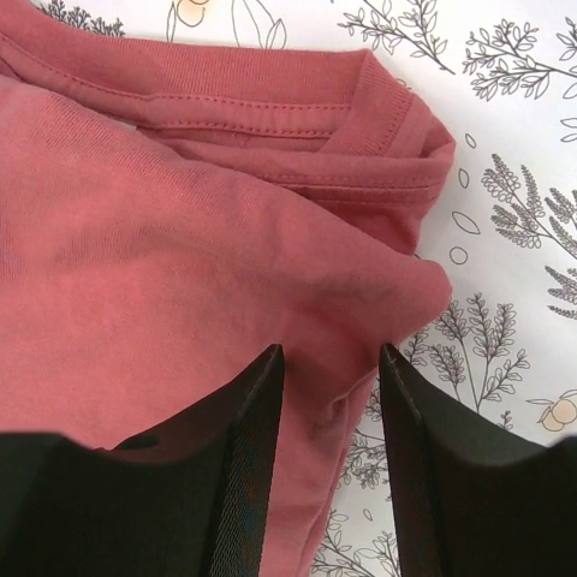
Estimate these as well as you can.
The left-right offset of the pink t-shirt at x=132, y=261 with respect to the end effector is 6.0 cm left.
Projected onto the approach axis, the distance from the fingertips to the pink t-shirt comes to 1.8 cm.
